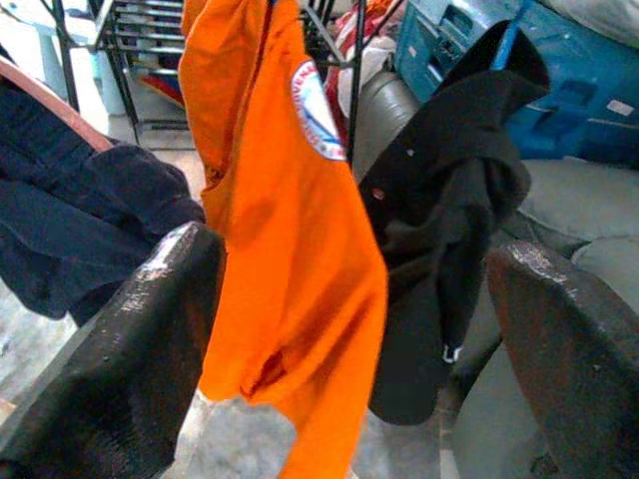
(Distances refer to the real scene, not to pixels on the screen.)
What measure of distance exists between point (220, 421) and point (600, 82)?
2.839 feet

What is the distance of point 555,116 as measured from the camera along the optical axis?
24.20 inches

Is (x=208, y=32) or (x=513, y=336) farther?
(x=208, y=32)

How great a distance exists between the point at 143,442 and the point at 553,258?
0.272 ft

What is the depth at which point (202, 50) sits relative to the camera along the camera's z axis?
333mm

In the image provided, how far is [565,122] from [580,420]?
676 mm

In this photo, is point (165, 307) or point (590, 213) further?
point (590, 213)

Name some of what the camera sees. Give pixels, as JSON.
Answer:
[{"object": "black garment", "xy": [449, 219]}, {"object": "orange shirt", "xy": [280, 219]}]

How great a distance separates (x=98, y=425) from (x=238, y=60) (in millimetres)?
327

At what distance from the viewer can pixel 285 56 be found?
277 millimetres

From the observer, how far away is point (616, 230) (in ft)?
1.56

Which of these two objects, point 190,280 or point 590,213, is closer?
point 190,280

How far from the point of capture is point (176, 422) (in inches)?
2.90

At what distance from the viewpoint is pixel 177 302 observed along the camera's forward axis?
69 millimetres

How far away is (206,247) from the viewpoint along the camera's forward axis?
3.39 inches

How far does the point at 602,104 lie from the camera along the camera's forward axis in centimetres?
60.5

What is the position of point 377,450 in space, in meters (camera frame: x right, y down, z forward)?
(0.117, 0.423, 0.800)

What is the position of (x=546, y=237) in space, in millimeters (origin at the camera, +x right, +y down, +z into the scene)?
(295, 1, 524)
